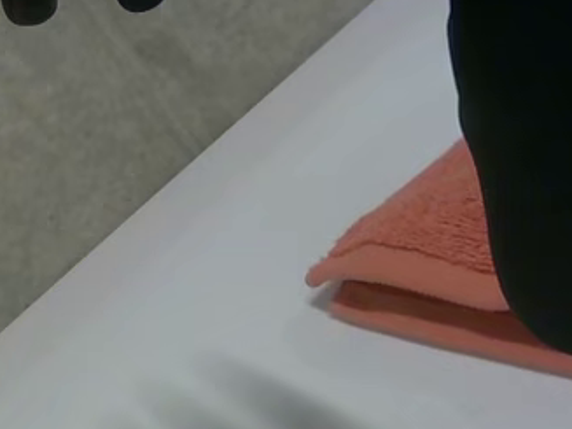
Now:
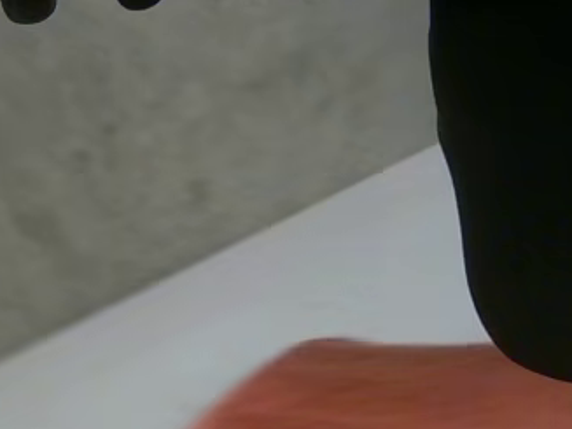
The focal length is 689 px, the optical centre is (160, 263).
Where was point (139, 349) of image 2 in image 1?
[295, 126]
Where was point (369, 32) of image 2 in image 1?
out of view
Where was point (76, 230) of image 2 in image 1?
[195, 45]
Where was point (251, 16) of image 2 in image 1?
out of view
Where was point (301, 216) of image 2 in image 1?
out of view
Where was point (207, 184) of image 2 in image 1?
out of view
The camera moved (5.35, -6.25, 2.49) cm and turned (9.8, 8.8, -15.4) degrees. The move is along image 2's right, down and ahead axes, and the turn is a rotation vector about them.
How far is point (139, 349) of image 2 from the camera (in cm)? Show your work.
In image 1: (295, 126)
Lens distortion: small
With the camera's turn undone = (295, 126) rotated by (-9.8, -8.8, 15.4) degrees = (202, 271)
Shift in y = 271 − 349 = -78 px
Pixels from centre = 271 − 263 = 8 px
Depth = (focal length × move down − pixels from centre × move ahead) / shift = (689 × (-6.25) − 8 × 2.49) / (-78) = (-4306.25 − 19.92) / (-78) = -4326.17 / (-78) = 55.5 cm
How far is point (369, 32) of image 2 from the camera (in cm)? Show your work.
In image 1: out of view, so can't triangulate
Depth ≈ 85.9 cm
